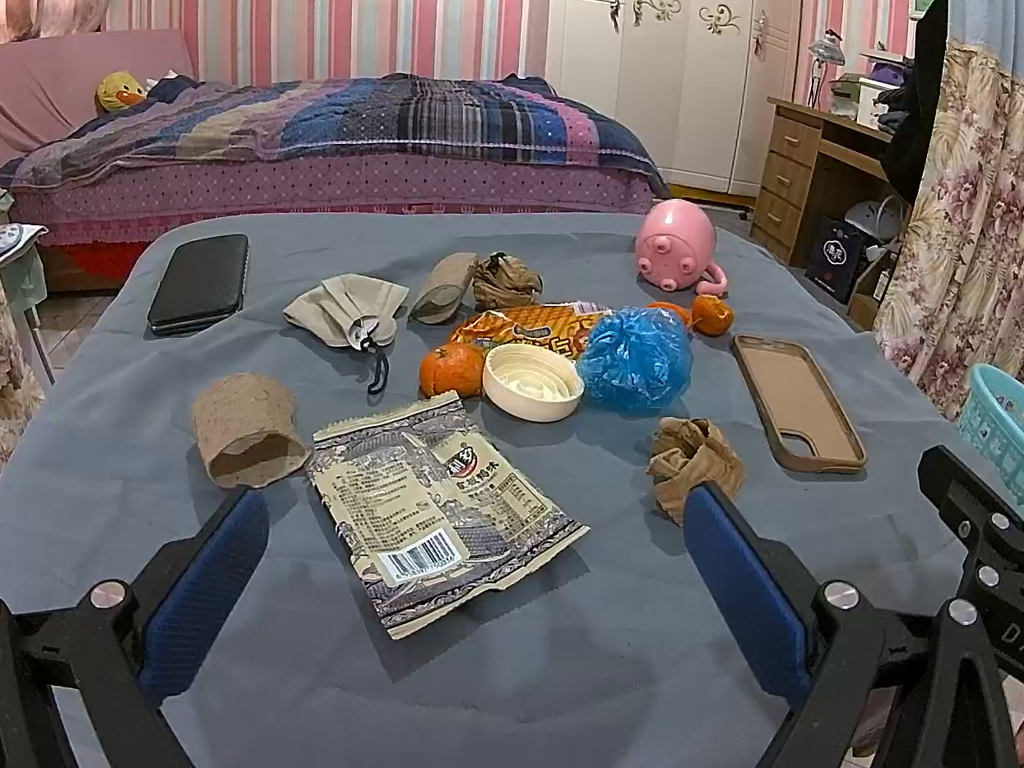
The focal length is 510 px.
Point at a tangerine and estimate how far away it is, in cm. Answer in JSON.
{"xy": [453, 370], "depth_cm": 30.3}
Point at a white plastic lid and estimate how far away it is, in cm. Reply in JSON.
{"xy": [531, 382], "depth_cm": 31.0}
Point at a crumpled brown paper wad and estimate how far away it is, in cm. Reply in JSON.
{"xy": [696, 466], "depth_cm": 22.4}
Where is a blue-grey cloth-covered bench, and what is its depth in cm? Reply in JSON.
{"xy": [474, 713], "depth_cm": 15.2}
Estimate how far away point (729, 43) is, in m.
2.24
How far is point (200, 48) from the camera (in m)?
2.57
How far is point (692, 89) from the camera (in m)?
2.40
